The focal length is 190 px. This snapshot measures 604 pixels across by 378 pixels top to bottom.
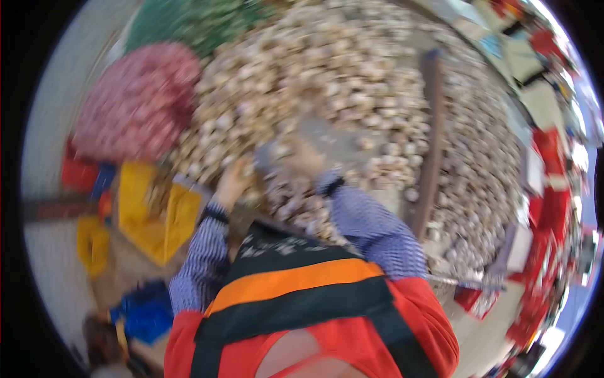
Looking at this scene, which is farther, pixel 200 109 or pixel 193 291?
pixel 200 109

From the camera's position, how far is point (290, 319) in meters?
0.185

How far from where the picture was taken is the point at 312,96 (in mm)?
547

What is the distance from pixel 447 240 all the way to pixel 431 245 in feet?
0.334

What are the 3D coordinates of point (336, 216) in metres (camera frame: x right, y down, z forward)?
(0.044, 0.059, 0.417)

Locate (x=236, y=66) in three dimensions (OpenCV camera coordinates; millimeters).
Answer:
(-222, -340, 427)

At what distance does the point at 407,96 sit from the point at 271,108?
45.9 centimetres

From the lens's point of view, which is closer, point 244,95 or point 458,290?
point 244,95

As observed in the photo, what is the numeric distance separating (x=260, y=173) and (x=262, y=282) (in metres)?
0.390

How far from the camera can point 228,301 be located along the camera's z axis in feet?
0.674

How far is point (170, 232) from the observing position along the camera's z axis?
29.85 inches

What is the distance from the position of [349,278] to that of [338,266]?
0.028 m

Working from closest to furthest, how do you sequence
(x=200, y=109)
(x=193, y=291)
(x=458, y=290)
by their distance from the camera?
(x=193, y=291) < (x=200, y=109) < (x=458, y=290)

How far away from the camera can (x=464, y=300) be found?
4.672ft

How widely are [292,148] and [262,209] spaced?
0.731 feet

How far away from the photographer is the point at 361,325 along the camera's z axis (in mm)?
176

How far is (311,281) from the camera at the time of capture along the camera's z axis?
229 mm

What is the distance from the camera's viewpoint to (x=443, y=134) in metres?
0.586

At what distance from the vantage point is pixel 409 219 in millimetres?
637

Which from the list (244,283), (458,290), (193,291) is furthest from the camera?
(458,290)

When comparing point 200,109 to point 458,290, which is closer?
point 200,109

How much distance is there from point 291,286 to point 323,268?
0.178ft

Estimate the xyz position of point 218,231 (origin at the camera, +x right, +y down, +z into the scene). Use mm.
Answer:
(-224, 98, 395)
